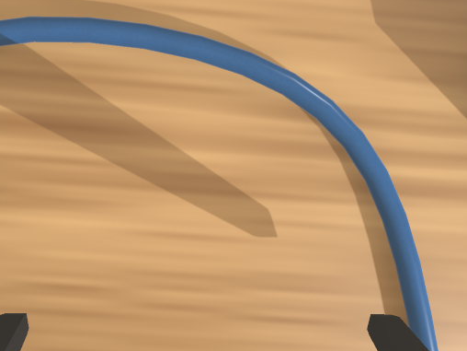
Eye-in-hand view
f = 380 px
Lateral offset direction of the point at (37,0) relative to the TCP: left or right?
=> left
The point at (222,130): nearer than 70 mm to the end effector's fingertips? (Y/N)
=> Y
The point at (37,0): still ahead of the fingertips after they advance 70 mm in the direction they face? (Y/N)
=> N
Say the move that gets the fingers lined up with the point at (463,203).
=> 78 mm right, then 19 mm up
